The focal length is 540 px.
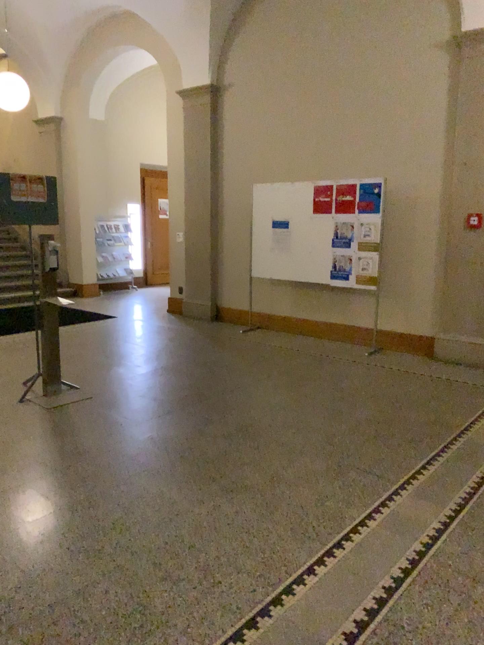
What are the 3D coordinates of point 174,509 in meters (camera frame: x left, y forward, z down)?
(0.34, 2.71, 0.98)

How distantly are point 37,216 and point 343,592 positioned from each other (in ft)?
12.0

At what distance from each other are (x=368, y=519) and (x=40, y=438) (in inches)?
85.3

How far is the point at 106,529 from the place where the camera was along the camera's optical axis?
99.5 inches

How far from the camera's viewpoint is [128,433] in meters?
3.66

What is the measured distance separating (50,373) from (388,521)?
2811 mm

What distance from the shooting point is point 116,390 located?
4.50 m

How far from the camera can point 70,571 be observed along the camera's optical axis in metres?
2.22

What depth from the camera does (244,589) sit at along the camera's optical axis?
6.99 feet

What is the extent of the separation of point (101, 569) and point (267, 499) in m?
0.93

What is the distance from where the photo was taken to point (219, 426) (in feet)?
12.5

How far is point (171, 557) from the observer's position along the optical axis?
2332mm

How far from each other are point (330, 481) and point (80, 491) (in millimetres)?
1372

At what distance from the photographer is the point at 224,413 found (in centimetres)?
407

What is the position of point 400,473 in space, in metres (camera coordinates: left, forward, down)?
(-0.92, 3.09, 0.92)

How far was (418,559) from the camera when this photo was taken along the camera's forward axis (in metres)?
2.34

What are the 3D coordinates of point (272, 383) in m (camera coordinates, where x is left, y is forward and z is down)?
(-0.28, 4.78, 0.60)
